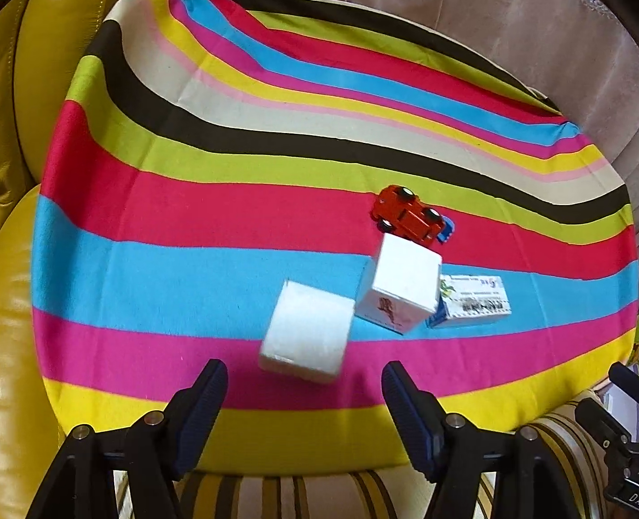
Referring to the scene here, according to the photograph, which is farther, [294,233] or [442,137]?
[442,137]

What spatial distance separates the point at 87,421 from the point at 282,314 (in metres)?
0.141

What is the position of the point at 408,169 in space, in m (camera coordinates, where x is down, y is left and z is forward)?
(-0.097, -0.094, 0.273)

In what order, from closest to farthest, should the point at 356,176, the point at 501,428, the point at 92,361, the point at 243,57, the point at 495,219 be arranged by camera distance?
the point at 92,361 → the point at 501,428 → the point at 356,176 → the point at 495,219 → the point at 243,57

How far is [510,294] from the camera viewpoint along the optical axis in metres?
0.213

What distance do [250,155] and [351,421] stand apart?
0.227m

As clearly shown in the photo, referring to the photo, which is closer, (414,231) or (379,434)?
(379,434)

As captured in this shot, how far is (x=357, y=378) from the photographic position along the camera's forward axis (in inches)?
5.97

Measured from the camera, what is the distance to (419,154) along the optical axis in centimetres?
29.7

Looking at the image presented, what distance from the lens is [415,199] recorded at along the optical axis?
0.630 ft

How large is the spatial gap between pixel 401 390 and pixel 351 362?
2.72 inches

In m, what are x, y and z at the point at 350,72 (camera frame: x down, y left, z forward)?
(-0.325, -0.057, 0.395)

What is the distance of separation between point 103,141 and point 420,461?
0.867 ft

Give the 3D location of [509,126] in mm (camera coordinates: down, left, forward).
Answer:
(-297, -405, 438)

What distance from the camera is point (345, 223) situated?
0.696ft

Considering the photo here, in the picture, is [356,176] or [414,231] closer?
[414,231]

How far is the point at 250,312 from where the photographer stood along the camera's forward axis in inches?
6.32

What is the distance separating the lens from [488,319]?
17.5 centimetres

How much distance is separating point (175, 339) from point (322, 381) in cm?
8.9

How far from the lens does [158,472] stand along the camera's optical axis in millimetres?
44

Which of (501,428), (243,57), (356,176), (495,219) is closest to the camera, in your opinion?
(501,428)

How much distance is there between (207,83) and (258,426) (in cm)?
33.4

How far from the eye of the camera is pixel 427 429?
67 millimetres
